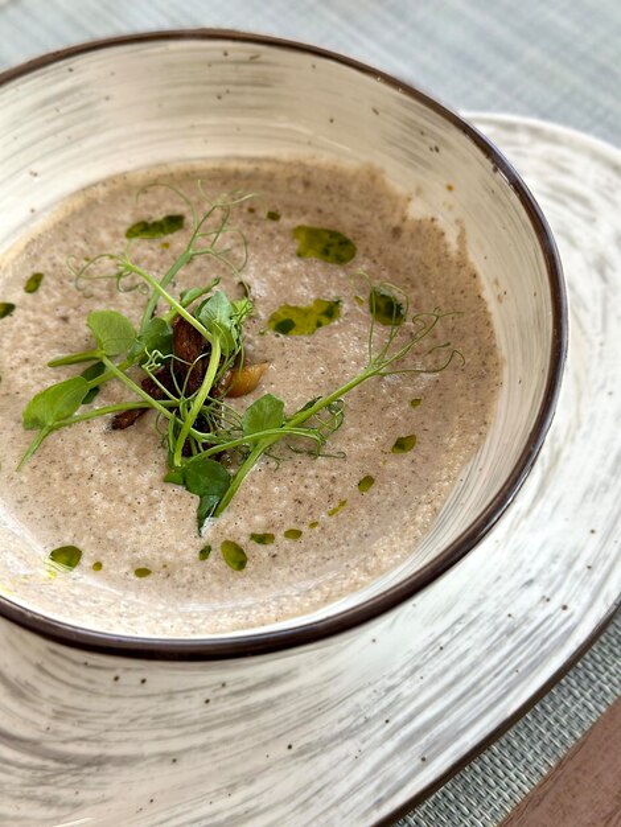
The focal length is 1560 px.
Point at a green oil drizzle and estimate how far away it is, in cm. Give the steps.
Location: (304, 317)
Edges: (268, 325), (340, 309)
Size in pixels = √((340 − 268)² + (325 − 309)²) = 74 px
Physical size ≈ 1.9 cm
Distance = focal length × physical size / size in pixels = 1560 × 1.9 / 74 = 40.1 cm
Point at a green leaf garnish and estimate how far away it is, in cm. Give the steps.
Location: (54, 403)
Edges: (24, 424), (87, 382)
Size in pixels = √((87 − 24)² + (424 − 382)²) = 76 px
Physical size ≈ 1.8 cm
Distance = focal length × physical size / size in pixels = 1560 × 1.8 / 76 = 36.9 cm
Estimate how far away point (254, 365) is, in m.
0.39
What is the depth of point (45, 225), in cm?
41.9
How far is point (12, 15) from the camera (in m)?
0.51
